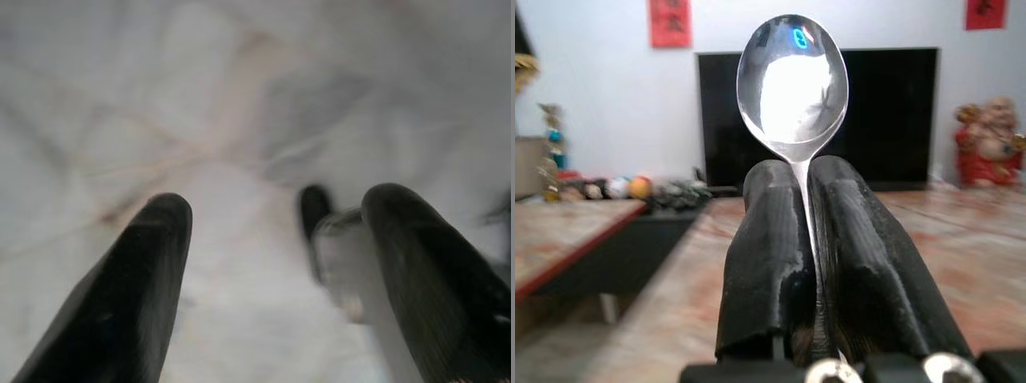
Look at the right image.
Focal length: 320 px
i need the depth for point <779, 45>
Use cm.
Approximately 11.3 cm.
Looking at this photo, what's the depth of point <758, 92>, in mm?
Approximately 114 mm.
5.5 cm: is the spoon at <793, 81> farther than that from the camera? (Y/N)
Y.
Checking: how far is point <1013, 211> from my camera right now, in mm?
Approximately 797 mm.
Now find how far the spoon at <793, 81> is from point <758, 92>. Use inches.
Approximately 0.5 in.
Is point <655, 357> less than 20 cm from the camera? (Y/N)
N.
